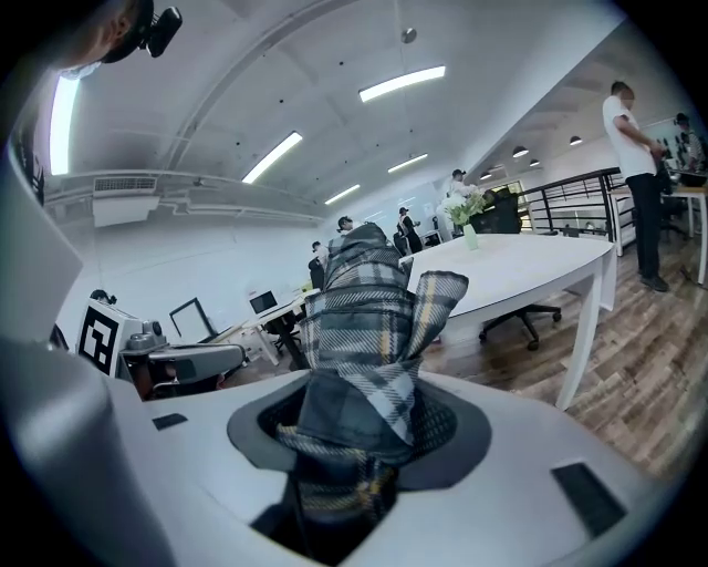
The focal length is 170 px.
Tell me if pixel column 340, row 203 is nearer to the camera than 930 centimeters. Yes.
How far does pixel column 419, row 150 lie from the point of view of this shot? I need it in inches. 202.8 inches.
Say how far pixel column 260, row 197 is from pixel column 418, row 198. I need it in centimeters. 564.1 centimeters.
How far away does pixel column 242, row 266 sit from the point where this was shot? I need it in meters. 3.557 meters.
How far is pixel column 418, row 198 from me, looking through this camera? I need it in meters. 5.957 meters.
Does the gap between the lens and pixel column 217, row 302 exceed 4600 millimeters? No.
